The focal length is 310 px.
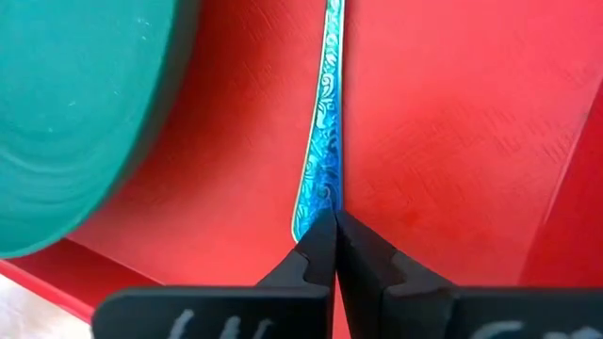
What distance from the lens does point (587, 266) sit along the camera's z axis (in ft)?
0.294

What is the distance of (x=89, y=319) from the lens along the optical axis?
0.481 ft

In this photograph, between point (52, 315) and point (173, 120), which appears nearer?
point (173, 120)

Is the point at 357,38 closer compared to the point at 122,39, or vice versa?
the point at 357,38

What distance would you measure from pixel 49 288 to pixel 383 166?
17.4 centimetres

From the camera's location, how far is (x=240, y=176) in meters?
0.131

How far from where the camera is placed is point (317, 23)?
0.368 feet

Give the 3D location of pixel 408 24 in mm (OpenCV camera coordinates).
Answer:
(36, -49, 102)

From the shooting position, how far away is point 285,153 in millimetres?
123

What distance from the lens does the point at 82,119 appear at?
0.489 ft

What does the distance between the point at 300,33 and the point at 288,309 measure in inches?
4.11

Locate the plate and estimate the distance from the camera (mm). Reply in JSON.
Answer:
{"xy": [76, 113], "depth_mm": 150}

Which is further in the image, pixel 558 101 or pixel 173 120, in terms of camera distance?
pixel 173 120

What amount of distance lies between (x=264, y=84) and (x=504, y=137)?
8.7 cm

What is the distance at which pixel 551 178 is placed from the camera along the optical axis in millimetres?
93

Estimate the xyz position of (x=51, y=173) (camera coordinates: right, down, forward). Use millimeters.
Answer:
(-131, 2, 158)

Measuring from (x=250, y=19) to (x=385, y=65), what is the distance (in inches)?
2.24

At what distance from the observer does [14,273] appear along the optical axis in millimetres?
163
